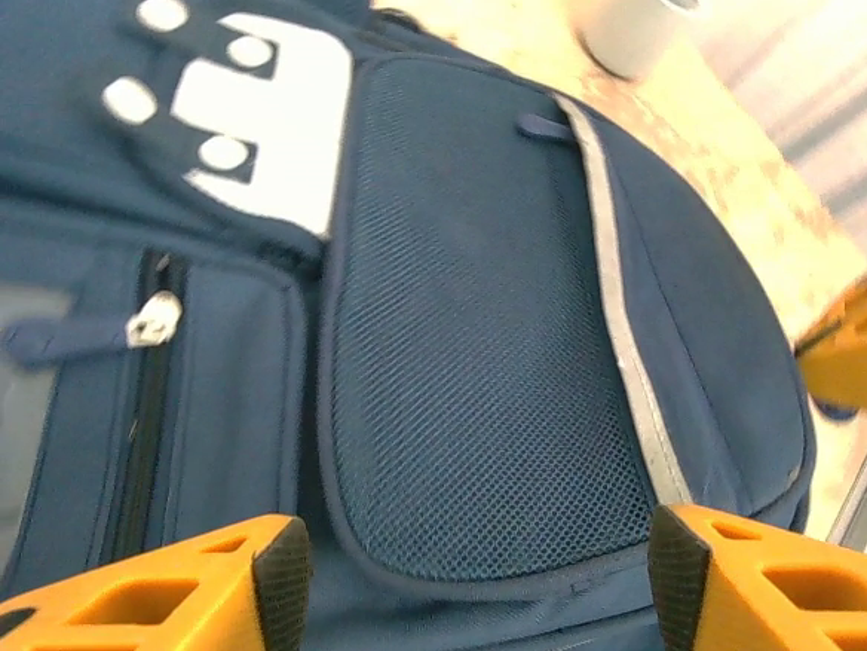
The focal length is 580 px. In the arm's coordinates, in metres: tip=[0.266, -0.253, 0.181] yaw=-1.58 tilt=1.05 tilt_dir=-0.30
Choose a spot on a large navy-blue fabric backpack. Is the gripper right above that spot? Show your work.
Large navy-blue fabric backpack: pixel (337, 274)
Spot straight below the gripper: (339, 583)
Gap right in the picture ≈ -0.013 m
Gap up in the picture ≈ 0.095 m
Picture right, in the arm's axes = (cos(yaw), sin(yaw)) = (cos(-1.58), sin(-1.58)) = (-0.009, -1.000)
Picture up, in the arm's axes = (-sin(yaw), cos(yaw)) = (1.000, -0.009)
Move = gap right × picture right + gap up × picture up = -0.013 × (-0.009, -1.000) + 0.095 × (1.000, -0.009) = (0.095, 0.012) m
New position = tip + move = (0.266, -0.253) + (0.095, 0.012) = (0.361, -0.241) m
Distance to move = √(0.095² + 0.012²) = 0.096 m
Lined up (within 0.02 m)? 0.096 ≥ 0.02, so no
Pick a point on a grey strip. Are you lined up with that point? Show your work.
Grey strip: pixel (664, 471)
Spot straight below the gripper: (339, 583)
Gap right in the picture ≈ 0.095 m
Gap up in the picture ≈ 0.035 m
Picture right, in the arm's axes = (cos(yaw), sin(yaw)) = (cos(-1.58), sin(-1.58)) = (-0.009, -1.000)
Picture up, in the arm's axes = (-sin(yaw), cos(yaw)) = (1.000, -0.009)
Move = gap right × picture right + gap up × picture up = 0.095 × (-0.009, -1.000) + 0.035 × (1.000, -0.009) = (0.034, -0.095) m
New position = tip + move = (0.266, -0.253) + (0.034, -0.095) = (0.300, -0.348) m
Distance to move = √(0.034² + (-0.095)²) = 0.101 m
Lined up (within 0.02 m)? 0.101 ≥ 0.02, so no
